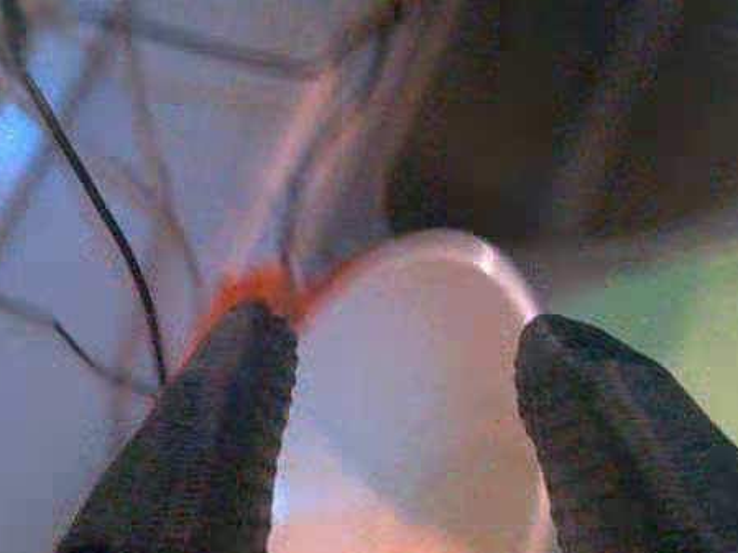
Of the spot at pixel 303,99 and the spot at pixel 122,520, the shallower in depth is the spot at pixel 122,520.
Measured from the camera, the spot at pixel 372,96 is fifty-seven centimetres away.
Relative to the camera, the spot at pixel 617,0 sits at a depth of fifty-seven centimetres.
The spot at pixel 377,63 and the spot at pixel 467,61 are nine centimetres apart.
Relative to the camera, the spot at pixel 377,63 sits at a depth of fifty-seven centimetres.
